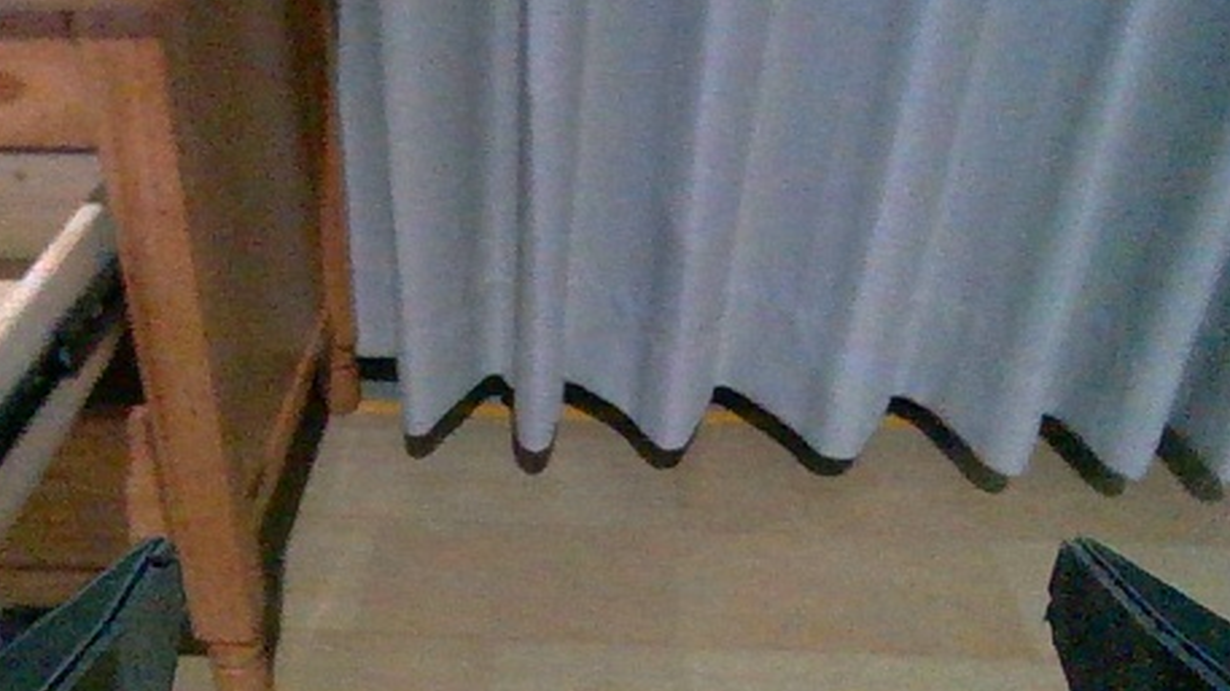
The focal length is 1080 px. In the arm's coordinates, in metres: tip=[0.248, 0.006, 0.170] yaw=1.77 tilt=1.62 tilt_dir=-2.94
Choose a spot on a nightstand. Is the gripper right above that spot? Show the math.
Nightstand: at (189, 221)
Going straight down, the gripper lands: below the picture
Offset right in the picture ~ -0.166 m
Offset up in the picture ~ 0.389 m
Picture right, in the arm's axes = (cos(yaw), sin(yaw)) = (cos(1.77), sin(1.77)) = (-0.198, 0.980)
Picture up, in the arm's axes = (-sin(yaw), cos(yaw)) = (-0.980, -0.198)
Move = offset right * picture right + offset up * picture up = -0.166 * (-0.198, 0.980) + 0.389 * (-0.980, -0.198) = (-0.348, -0.240) m
Goal = tip + move = (0.248, 0.006) + (-0.348, -0.240) = (-0.100, -0.234) m
Distance to move = sqrt((-0.348)**2 + (-0.240)**2) = 0.423 m
Lined up (within 0.02 m)? 0.423 >= 0.02, so no
